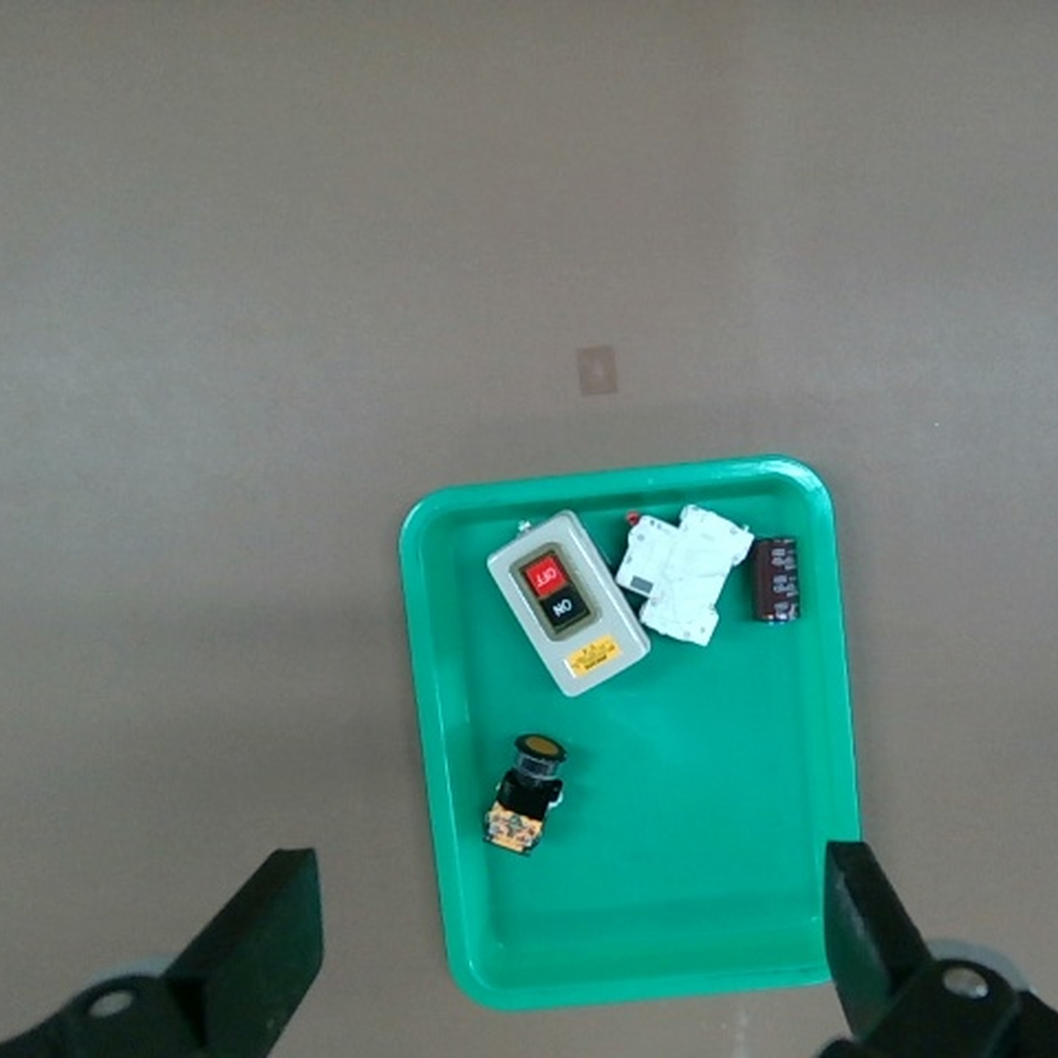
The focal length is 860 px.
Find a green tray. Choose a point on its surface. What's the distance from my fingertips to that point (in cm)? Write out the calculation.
Where the fingertips would meet: pixel (577, 861), depth ≈ 16.4 cm
Green tray: pixel (671, 882), depth ≈ 55.6 cm
Ahead = object depth - fingertip depth = 55.6 - 16.4 = 39.2 cm
Right of the fingertips ≈ 3.7 cm
Down from the fingertips ≈ 16.2 cm
Straight-line distance = sqrt(ahead^2 + right^2 + down^2) = sqrt(39.2^2 + 3.7^2 + 16.2^2) = 42.6 cm
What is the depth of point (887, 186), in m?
0.53
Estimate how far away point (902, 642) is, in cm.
54.4
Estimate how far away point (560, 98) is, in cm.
52.4
